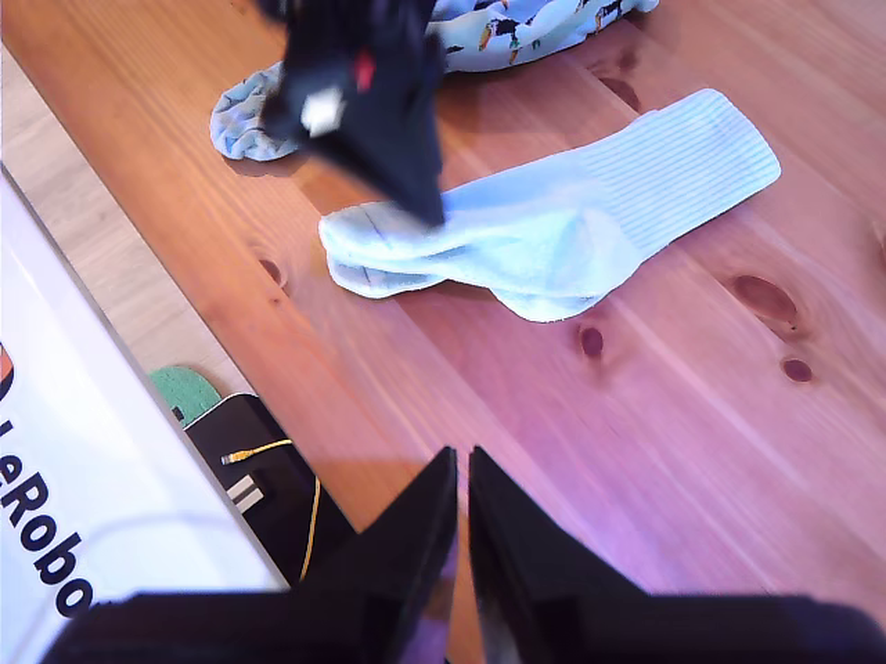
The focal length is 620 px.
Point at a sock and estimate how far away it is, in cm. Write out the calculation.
Position in the image: (551, 231)
Edges: (361, 295), (774, 157)
Size in the image = sqrt((774 - 361)^2 + (295 - 157)^2) = 435 px
Physical size ≈ 23.0 cm
Distance = focal length * physical size / size in the image = 620 * 23.0 / 435 = 32.8 cm
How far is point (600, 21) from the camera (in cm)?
38.5
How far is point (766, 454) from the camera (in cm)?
30.3
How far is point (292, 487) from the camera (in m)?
0.933
